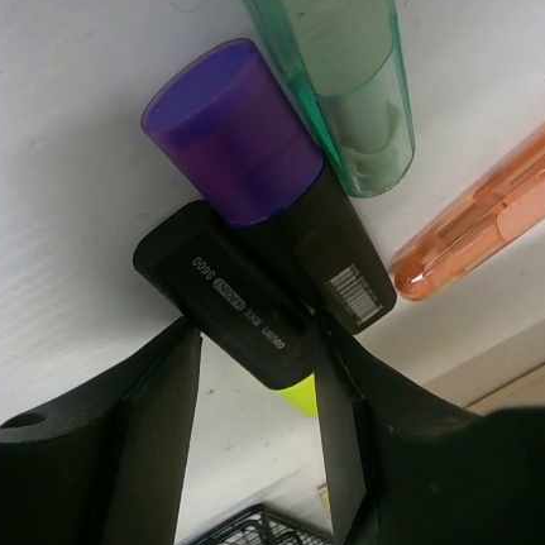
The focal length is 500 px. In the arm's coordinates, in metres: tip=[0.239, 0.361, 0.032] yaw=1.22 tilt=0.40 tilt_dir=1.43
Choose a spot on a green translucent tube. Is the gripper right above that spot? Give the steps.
Green translucent tube: pixel (342, 65)
Going straight down, the gripper lands at: (255, 323)
Gap right in the image ≈ 0.022 m
Gap up in the image ≈ 0.074 m
Image right, in the arm's axes = (cos(yaw), sin(yaw)) = (cos(1.22), sin(1.22)) = (0.344, 0.939)
Image up, in the arm's axes = (-sin(yaw), cos(yaw)) = (-0.939, 0.344)
Move = gap right × image right + gap up × image up = 0.022 × (0.344, 0.939) + 0.074 × (-0.939, 0.344) = (-0.062, 0.046) m
New position = tip + move = (0.239, 0.361) + (-0.062, 0.046) = (0.177, 0.407) m
Distance to move = √((-0.062)² + 0.046²) = 0.077 m
Lined up (within 0.02 m)? 0.077 ≥ 0.02, so no
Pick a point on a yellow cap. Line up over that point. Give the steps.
Yellow cap: pixel (302, 395)
Going straight down, the gripper lands at: (255, 323)
Gap right in the image ≈ 0.013 m
Gap up in the image ≈ -0.040 m
Image right, in the arm's axes = (cos(yaw), sin(yaw)) = (cos(1.22), sin(1.22)) = (0.344, 0.939)
Image up, in the arm's axes = (-sin(yaw), cos(yaw)) = (-0.939, 0.344)
Move = gap right × image right + gap up × image up = 0.013 × (0.344, 0.939) + (-0.040) × (-0.939, 0.344) = (0.042, -0.002) m
New position = tip + move = (0.239, 0.361) + (0.042, -0.002) = (0.281, 0.359) m
Distance to move = √(0.042² + (-0.002)²) = 0.042 m
Lined up before moving (within 0.02 m)? 0.042 ≥ 0.02, so no
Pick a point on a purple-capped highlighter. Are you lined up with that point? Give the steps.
Purple-capped highlighter: pixel (233, 135)
Going straight down, the gripper lands at: (255, 323)
Gap right in the image ≈ -0.003 m
Gap up in the image ≈ 0.067 m
Image right, in the arm's axes = (cos(yaw), sin(yaw)) = (cos(1.22), sin(1.22)) = (0.344, 0.939)
Image up, in the arm's axes = (-sin(yaw), cos(yaw)) = (-0.939, 0.344)
Move = gap right × image right + gap up × image up = -0.003 × (0.344, 0.939) + 0.067 × (-0.939, 0.344) = (-0.064, 0.020) m
New position = tip + move = (0.239, 0.361) + (-0.064, 0.020) = (0.175, 0.381) m
Distance to move = √((-0.064)² + 0.020²) = 0.067 m
Lined up (within 0.02 m)? 0.067 ≥ 0.02, so no
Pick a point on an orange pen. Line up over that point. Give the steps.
Orange pen: pixel (511, 197)
Going straight down, the gripper lands at: (255, 323)
Gap right in the image ≈ 0.084 m
Gap up in the image ≈ 0.022 m
Image right, in the arm's axes = (cos(yaw), sin(yaw)) = (cos(1.22), sin(1.22)) = (0.344, 0.939)
Image up, in the arm's axes = (-sin(yaw), cos(yaw)) = (-0.939, 0.344)
Move = gap right × image right + gap up × image up = 0.084 × (0.344, 0.939) + 0.022 × (-0.939, 0.344) = (0.008, 0.086) m
New position = tip + move = (0.239, 0.361) + (0.008, 0.086) = (0.247, 0.447) m
Distance to move = √(0.008² + 0.086²) = 0.086 m
Lined up before moving (within 0.02 m)? 0.086 ≥ 0.02, so no
